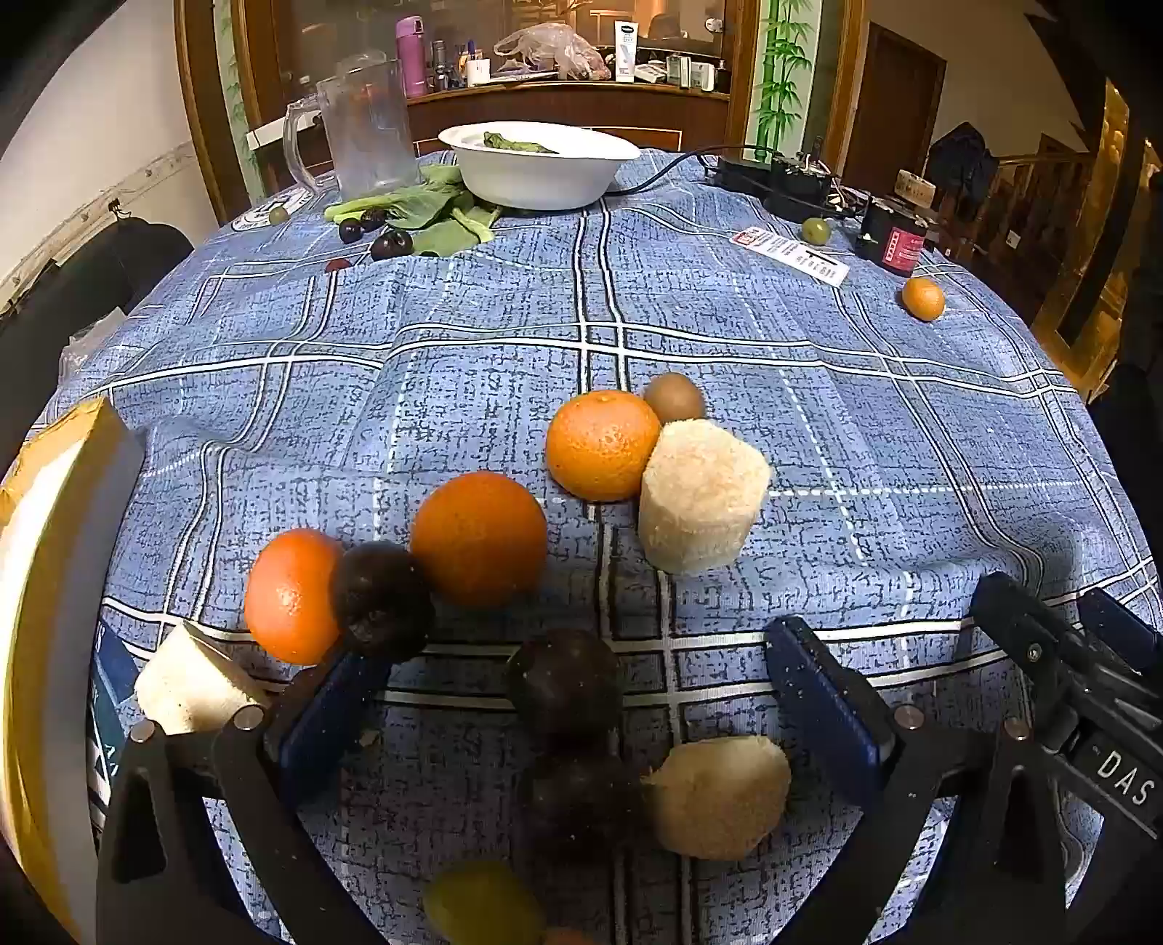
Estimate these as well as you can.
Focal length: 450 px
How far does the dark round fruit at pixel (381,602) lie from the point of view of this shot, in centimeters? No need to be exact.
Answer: 8 cm
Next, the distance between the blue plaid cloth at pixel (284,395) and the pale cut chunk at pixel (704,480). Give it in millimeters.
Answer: 176 mm
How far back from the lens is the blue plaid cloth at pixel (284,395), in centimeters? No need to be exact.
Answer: 16 cm
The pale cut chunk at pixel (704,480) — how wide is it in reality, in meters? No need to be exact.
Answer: 0.03 m
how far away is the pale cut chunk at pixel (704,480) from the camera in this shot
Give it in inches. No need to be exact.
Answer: 4 in
